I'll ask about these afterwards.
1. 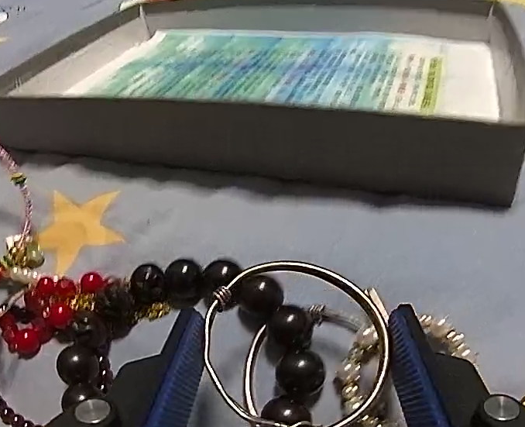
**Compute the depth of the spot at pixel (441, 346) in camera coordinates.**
About 0.128m.

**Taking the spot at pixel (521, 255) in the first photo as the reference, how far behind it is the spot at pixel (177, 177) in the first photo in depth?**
About 0.064m.

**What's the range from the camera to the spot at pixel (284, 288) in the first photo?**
About 0.160m.

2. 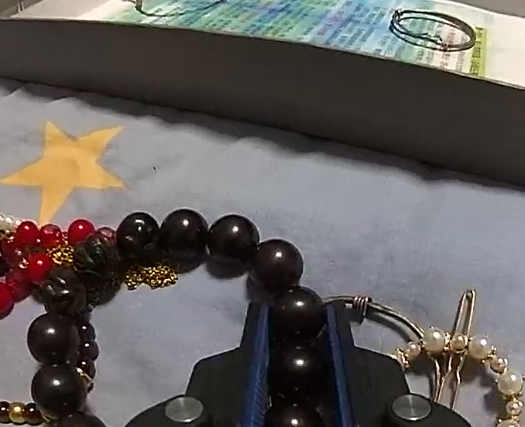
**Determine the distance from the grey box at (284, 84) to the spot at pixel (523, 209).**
About 0.089m.

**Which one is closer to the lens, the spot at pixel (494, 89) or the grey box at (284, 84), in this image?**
The spot at pixel (494, 89).

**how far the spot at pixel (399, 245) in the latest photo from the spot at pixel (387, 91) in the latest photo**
About 0.049m.

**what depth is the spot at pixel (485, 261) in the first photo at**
About 0.150m.

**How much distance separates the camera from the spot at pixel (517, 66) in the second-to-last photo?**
About 0.200m.

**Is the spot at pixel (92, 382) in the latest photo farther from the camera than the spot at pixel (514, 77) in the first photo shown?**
No.

